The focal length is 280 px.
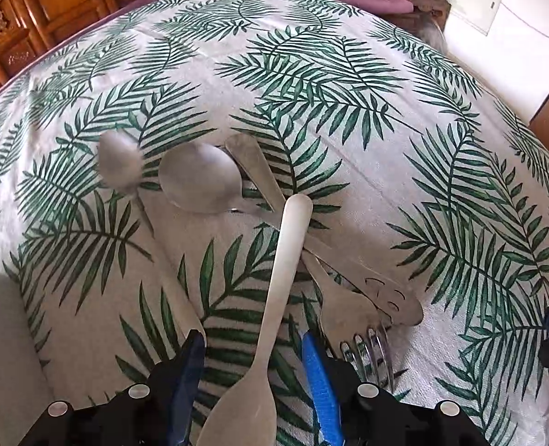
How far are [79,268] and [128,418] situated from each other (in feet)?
0.383

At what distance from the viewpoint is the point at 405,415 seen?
61 millimetres

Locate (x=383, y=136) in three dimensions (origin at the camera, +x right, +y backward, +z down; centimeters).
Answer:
(8.0, -19.1, -6.5)

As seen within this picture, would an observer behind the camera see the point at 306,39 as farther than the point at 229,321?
Yes

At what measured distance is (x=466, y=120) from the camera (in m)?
0.216

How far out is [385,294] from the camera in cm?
12.7

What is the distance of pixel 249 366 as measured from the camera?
117mm

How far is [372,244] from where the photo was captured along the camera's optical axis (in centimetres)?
14.9

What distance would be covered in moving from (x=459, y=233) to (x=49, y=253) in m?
0.267

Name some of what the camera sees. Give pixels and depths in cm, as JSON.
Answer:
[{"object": "tablecloth", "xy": [461, 183], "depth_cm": 17.6}]

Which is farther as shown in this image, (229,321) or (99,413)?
(229,321)

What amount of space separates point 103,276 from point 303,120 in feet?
0.543

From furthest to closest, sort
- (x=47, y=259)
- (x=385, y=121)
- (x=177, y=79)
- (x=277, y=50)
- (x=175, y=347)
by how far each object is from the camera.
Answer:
(x=277, y=50) > (x=177, y=79) > (x=385, y=121) > (x=47, y=259) > (x=175, y=347)

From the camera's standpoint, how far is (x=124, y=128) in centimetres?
19.4

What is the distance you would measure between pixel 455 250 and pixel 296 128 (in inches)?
5.17

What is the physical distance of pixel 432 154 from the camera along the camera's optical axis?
187mm

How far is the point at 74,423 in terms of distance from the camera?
4.9 centimetres

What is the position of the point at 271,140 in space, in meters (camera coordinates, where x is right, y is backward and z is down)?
(-0.002, -0.184, -0.055)
